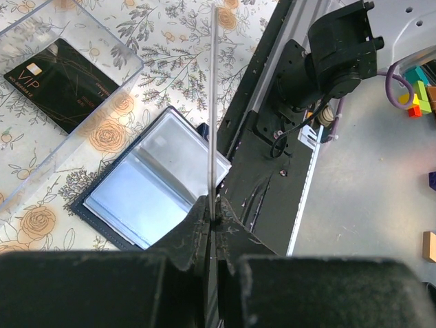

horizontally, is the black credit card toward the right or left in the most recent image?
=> left
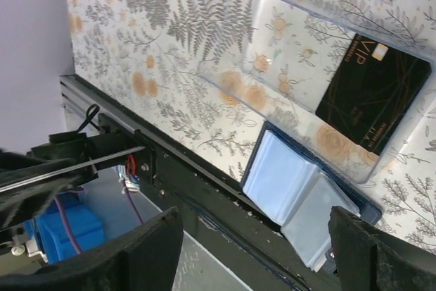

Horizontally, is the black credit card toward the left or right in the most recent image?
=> right
